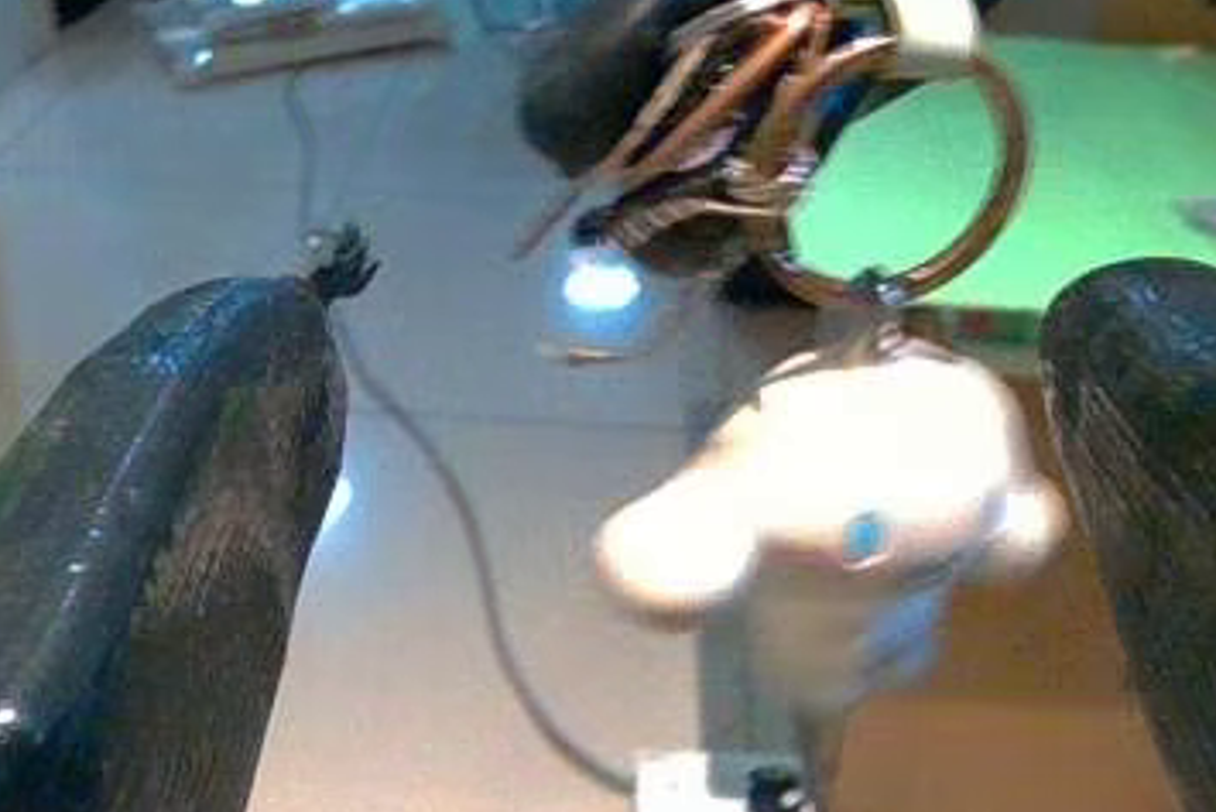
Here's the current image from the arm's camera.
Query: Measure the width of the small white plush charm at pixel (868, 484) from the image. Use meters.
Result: ~0.036 m
